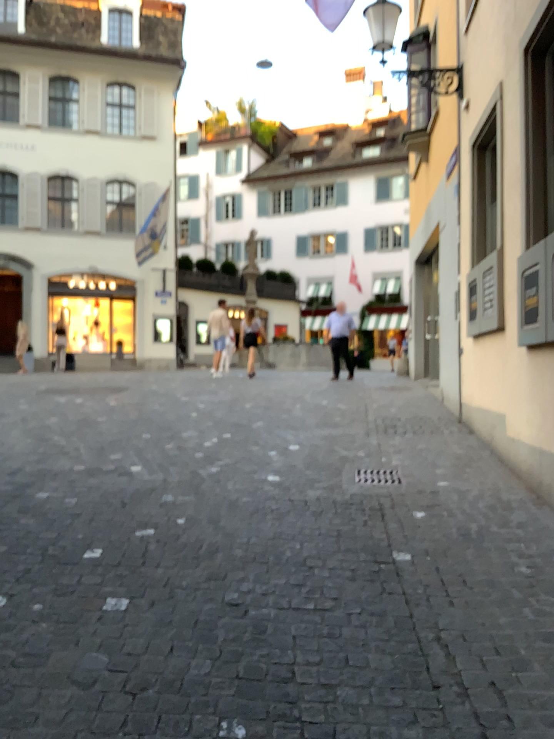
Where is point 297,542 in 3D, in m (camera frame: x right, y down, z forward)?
(0.12, 1.04, 3.56)

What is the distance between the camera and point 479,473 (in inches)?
196

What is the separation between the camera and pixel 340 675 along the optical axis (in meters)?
2.31

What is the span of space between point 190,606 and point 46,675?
0.69m

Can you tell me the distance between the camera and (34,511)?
3885 millimetres

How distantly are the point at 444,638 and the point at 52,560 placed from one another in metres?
1.95

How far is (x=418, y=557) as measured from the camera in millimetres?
3418

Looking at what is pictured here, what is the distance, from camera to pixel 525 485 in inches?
184

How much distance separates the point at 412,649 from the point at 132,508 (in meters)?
2.09

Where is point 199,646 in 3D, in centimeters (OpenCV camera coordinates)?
(-30, 112, 245)

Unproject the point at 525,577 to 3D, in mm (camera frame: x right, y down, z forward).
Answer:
(1260, 1091, 3143)

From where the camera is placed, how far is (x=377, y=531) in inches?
150

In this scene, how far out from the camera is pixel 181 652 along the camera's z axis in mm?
2406

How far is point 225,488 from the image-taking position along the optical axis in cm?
448

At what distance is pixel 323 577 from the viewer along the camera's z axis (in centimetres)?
312
